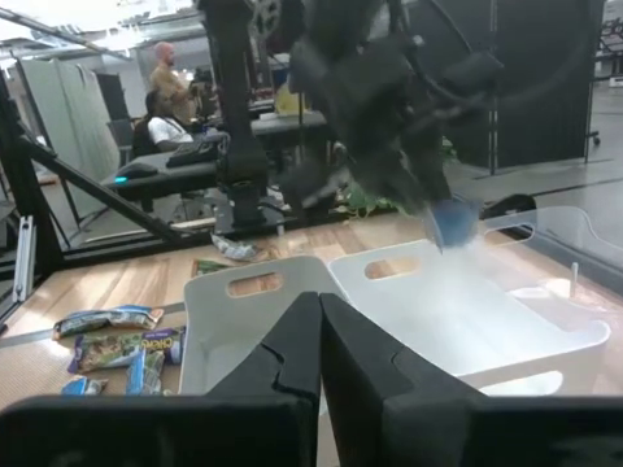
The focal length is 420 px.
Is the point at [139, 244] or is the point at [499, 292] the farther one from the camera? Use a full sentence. Out of the point at [139, 244] and the point at [499, 292], the one further from the camera is the point at [139, 244].
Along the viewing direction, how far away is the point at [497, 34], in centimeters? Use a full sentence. The distance between the lens and the point at [497, 34] is 325.2 centimetres.
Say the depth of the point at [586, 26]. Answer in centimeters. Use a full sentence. The estimated depth of the point at [586, 26] from the camera is 323.2 centimetres.
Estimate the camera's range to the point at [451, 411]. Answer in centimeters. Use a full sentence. Measured from the camera, the point at [451, 411] is 4.2 centimetres away.
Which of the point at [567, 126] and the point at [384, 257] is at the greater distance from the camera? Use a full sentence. Of the point at [567, 126] and the point at [384, 257], the one with the larger depth is the point at [567, 126].
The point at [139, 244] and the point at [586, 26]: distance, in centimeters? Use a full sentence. As the crow flies, the point at [139, 244] to the point at [586, 26] is 372.1 centimetres.
